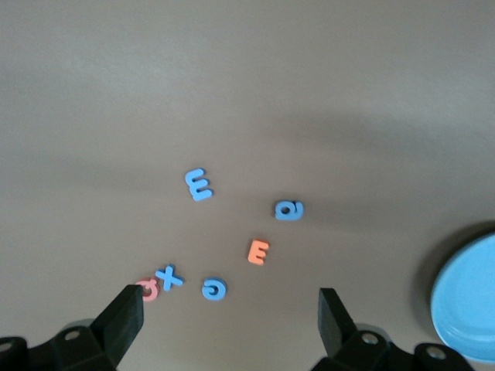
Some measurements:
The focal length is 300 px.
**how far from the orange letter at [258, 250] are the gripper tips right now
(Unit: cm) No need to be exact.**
22

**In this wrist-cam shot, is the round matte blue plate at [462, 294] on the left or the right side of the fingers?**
right

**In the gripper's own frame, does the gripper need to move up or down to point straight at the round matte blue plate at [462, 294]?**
down

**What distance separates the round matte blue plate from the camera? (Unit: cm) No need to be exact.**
39

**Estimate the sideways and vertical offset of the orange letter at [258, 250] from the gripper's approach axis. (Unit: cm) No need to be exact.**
right by 2; down by 4

